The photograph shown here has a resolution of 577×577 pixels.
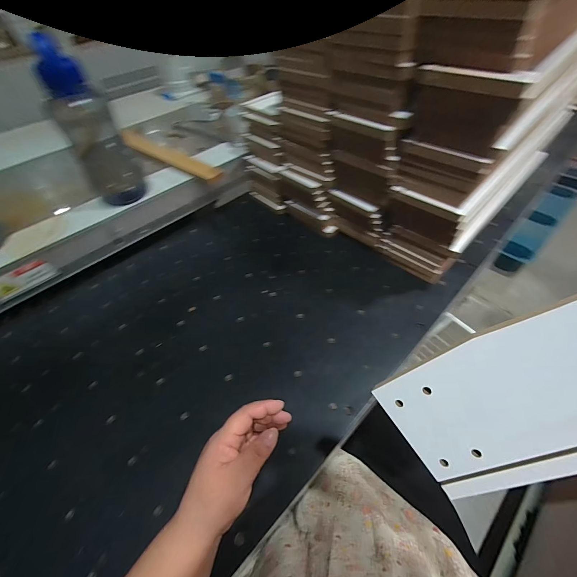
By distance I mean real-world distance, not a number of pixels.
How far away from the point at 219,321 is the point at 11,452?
360mm

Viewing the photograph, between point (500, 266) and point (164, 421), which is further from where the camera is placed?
point (500, 266)

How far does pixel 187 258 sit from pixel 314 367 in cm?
38.5

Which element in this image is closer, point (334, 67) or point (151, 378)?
point (334, 67)

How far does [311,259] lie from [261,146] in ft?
0.996

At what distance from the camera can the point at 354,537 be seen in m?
0.332

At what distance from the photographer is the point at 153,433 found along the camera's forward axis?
16.63 inches

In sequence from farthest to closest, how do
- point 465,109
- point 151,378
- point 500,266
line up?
point 500,266
point 151,378
point 465,109

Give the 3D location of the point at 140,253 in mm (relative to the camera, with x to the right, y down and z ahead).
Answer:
(-346, -83, 668)

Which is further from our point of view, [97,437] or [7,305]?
[7,305]

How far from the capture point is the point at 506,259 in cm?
159.1

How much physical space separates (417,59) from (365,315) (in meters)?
0.379

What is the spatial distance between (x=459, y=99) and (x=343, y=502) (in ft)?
1.813

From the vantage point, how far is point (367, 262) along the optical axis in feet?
1.966

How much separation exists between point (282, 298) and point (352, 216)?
230mm

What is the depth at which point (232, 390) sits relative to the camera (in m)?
0.458

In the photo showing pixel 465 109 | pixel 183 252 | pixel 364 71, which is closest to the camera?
pixel 465 109

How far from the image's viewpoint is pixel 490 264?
5.238 ft

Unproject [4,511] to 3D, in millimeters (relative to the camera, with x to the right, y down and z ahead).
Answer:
(-374, 293, 374)

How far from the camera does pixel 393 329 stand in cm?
49.8

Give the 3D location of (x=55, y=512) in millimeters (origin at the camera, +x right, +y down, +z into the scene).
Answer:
(-299, 287, 365)

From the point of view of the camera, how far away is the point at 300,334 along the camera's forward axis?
1.669 ft

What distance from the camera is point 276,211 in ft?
2.424
